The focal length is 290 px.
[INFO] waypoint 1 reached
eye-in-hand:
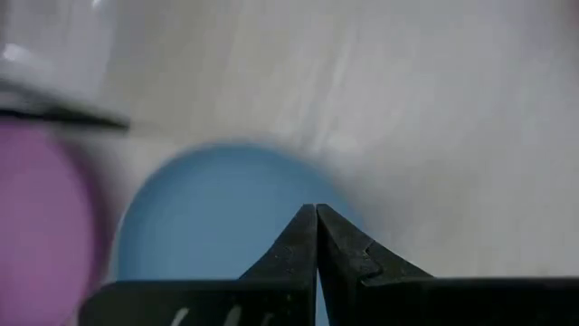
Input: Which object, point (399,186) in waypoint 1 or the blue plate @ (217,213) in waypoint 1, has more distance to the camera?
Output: The blue plate @ (217,213) in waypoint 1.
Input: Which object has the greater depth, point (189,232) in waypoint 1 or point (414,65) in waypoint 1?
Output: Point (189,232) in waypoint 1.
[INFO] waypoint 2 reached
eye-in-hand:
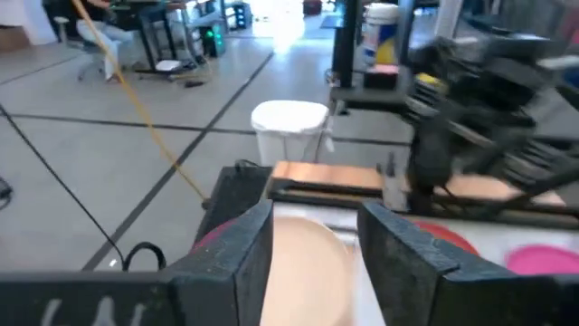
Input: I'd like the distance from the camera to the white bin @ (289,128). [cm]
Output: About 140.6cm.
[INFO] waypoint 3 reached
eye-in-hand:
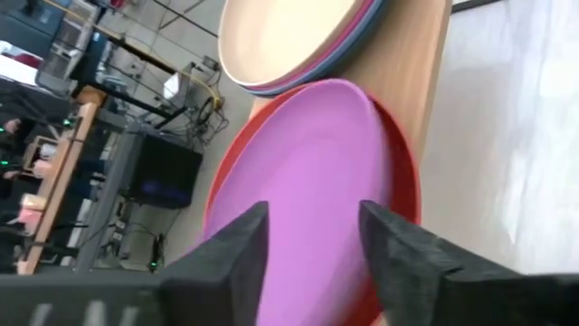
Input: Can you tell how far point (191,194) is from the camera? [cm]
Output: About 233.8cm.
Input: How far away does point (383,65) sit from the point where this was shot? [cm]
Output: About 22.5cm.
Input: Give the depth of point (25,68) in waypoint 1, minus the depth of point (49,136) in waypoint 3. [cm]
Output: -195.3cm.
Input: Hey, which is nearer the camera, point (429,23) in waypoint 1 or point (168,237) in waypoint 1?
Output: Point (429,23) in waypoint 1.
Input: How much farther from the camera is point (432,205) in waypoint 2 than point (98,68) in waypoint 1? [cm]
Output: 42.3cm.
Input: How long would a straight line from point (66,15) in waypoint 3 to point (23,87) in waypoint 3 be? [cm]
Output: About 62.1cm.
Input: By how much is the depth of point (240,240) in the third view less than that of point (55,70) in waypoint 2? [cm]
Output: 400.9cm.
